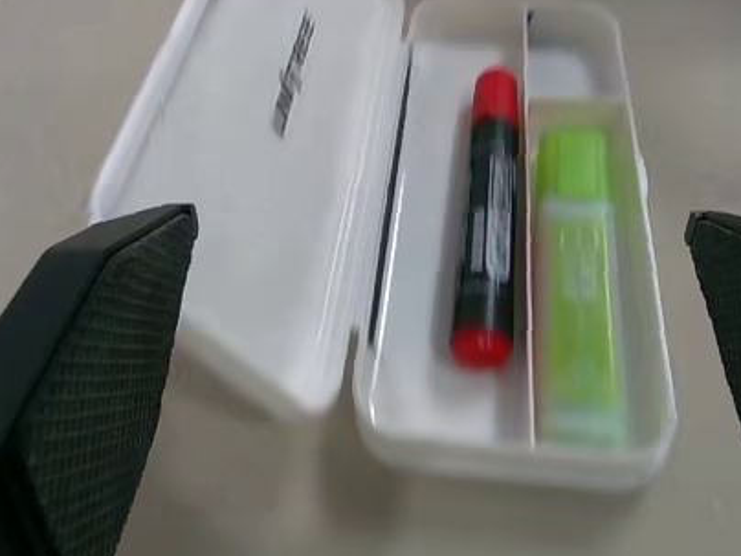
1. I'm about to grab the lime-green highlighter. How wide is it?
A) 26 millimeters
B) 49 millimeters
A)
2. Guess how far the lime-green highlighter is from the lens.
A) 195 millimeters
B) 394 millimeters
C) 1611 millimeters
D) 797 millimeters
A)
